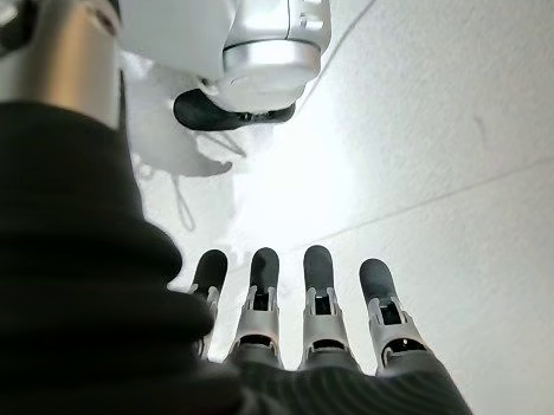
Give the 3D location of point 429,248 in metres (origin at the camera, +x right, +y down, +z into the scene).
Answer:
(0.228, 0.062, 0.528)

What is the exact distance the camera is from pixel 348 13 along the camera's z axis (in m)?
0.480

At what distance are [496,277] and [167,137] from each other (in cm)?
53.0

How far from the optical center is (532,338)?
0.550 m

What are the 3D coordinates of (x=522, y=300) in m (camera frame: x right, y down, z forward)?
(0.376, 0.144, 0.541)

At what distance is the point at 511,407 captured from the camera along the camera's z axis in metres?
0.566

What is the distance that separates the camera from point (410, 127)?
0.502 metres

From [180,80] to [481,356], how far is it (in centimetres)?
61.7

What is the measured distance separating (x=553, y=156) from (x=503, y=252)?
0.152m

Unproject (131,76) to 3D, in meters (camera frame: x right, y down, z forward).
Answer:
(-0.201, -0.183, 0.490)

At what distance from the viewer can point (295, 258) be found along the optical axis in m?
0.525

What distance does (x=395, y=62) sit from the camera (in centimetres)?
48.9

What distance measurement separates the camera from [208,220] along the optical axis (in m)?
0.515

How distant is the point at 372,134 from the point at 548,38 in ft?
0.865

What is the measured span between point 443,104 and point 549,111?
14.9cm

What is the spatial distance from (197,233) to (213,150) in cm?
12.3

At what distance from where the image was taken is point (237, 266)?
1.723 ft

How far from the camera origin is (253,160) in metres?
0.506
